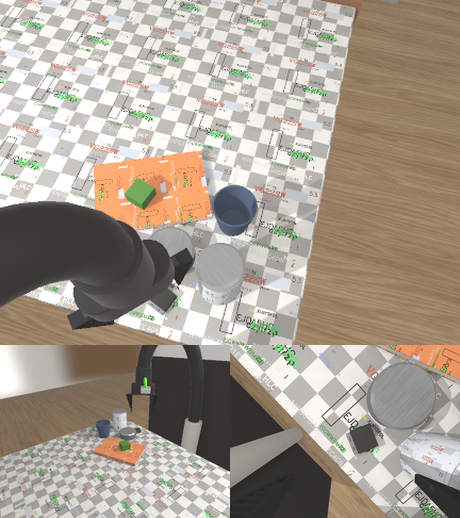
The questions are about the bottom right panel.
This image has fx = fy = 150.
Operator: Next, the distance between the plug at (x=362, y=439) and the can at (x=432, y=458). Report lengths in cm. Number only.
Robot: 9
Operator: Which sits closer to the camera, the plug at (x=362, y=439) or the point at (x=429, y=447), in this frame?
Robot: point at (x=429, y=447)
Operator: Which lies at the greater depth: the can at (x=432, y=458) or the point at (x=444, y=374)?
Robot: point at (x=444, y=374)
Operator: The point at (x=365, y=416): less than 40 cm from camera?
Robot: Yes.
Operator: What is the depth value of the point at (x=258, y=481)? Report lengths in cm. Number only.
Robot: 48
